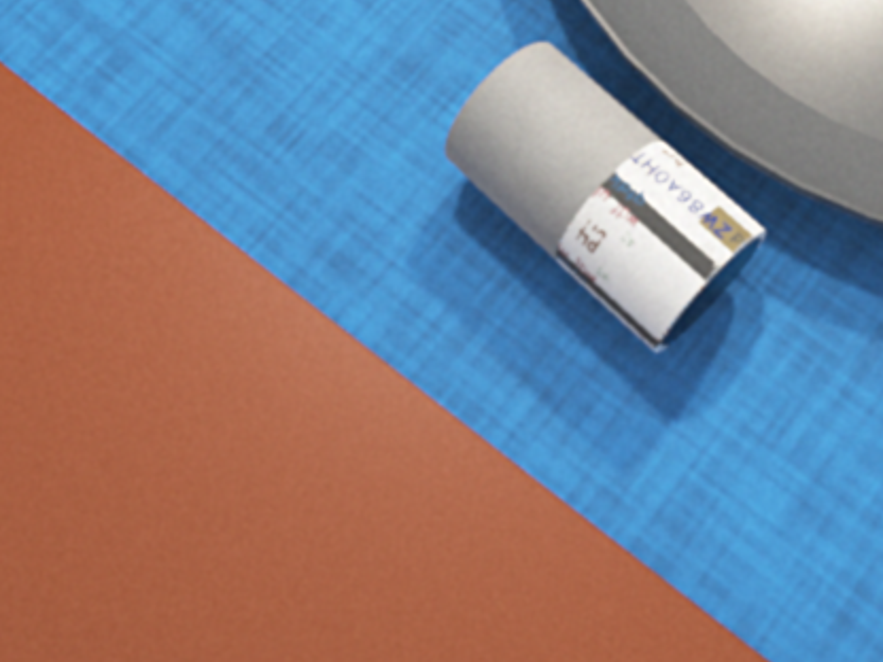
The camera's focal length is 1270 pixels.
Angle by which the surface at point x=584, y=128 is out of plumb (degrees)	80 deg
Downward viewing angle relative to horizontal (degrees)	74 deg
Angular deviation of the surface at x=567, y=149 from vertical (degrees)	80 deg
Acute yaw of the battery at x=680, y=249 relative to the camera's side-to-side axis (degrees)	46 deg
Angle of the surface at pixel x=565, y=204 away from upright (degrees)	50 deg
